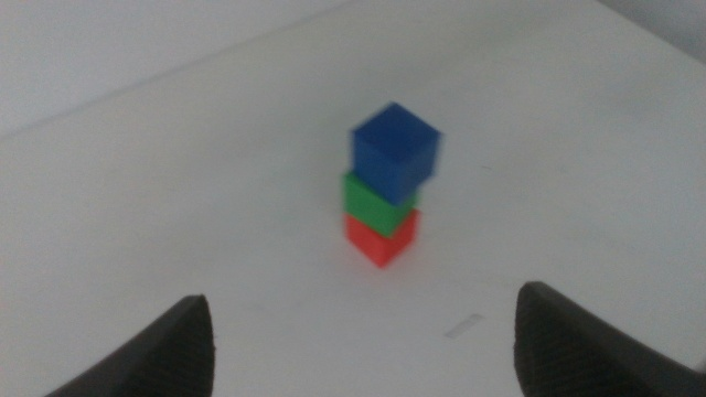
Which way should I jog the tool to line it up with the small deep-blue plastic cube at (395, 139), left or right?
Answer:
right
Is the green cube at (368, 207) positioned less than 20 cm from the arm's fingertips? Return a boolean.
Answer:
False
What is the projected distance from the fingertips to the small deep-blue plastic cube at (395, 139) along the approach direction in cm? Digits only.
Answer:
27.3
